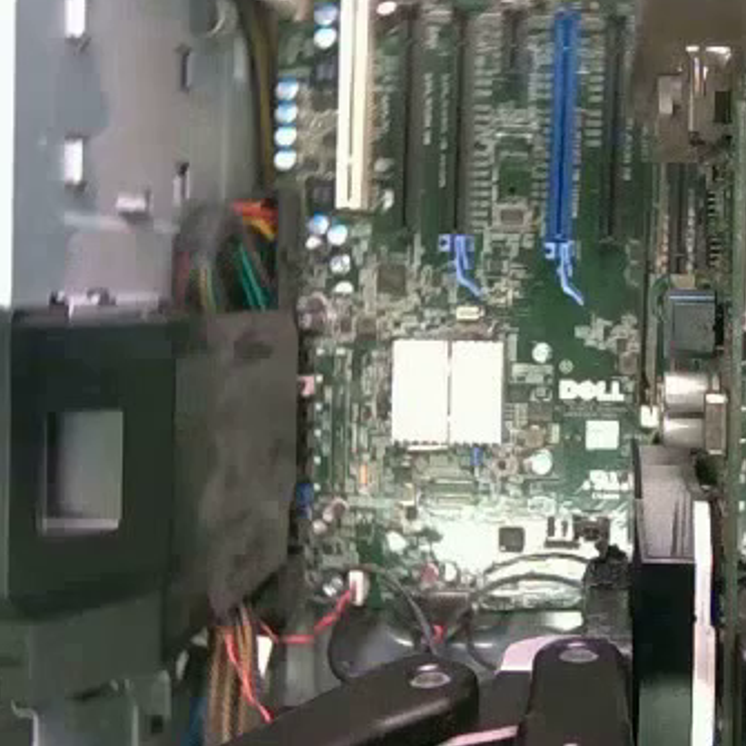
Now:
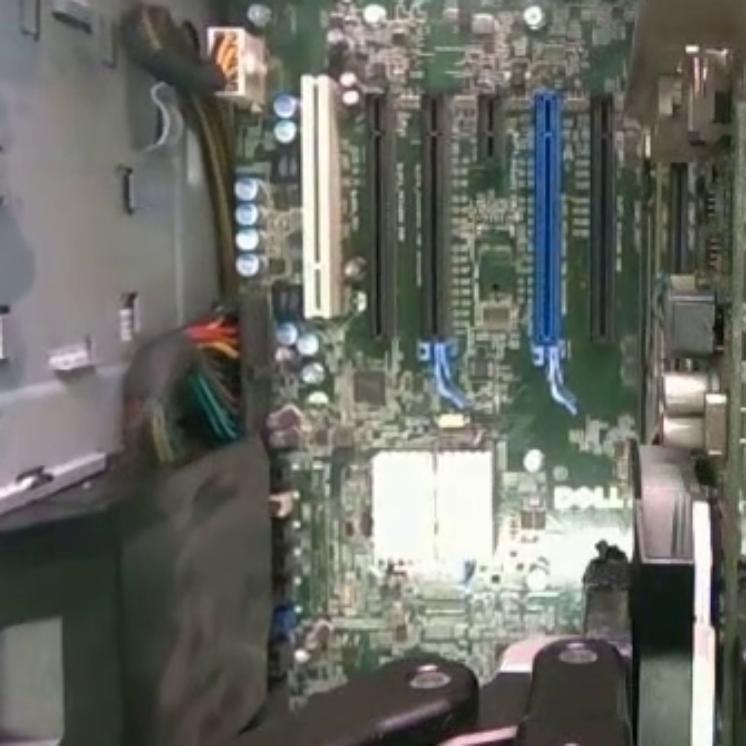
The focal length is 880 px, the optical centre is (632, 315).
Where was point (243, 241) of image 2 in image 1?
[281, 138]
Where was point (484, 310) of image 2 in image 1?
[501, 212]
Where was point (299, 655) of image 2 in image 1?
[316, 527]
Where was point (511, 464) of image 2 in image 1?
[520, 355]
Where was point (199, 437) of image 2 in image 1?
[237, 303]
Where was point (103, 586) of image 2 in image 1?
[159, 392]
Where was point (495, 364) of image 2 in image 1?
[509, 261]
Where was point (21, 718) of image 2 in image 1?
[84, 496]
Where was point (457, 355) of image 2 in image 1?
[474, 251]
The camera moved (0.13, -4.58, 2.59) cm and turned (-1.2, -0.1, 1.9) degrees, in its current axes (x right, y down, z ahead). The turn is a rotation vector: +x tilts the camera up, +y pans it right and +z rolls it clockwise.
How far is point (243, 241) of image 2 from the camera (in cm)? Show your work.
In image 1: (281, 138)
Lens distortion: small
With the camera's turn undone = (281, 138) rotated by (1.2, 0.1, -1.9) degrees = (275, 131)
Parallax in y = 131 - 241 = -110 px
Pixels from centre = 131 - 315 = -184 px
Depth = (focal length × move down - pixels from centre × move ahead) / parallax = (880 × (-4.58) - (-184) × 2.59) / (-110) = (-4030.4 - (-476.56)) / (-110) = -3553.84 / (-110) = 32.3 cm
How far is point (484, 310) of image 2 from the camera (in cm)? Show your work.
In image 1: (501, 212)
Lens distortion: small
With the camera's turn undone = (501, 212) rotated by (1.2, 0.1, -1.9) degrees = (499, 198)
Parallax in y = 198 - 310 = -112 px
Pixels from centre = 198 - 315 = -117 px
Depth = (focal length × move down - pixels from centre × move ahead) / parallax = (880 × (-4.58) - (-117) × 2.59) / (-112) = (-4030.4 - (-303.03)) / (-112) = -3727.37 / (-112) = 33.3 cm
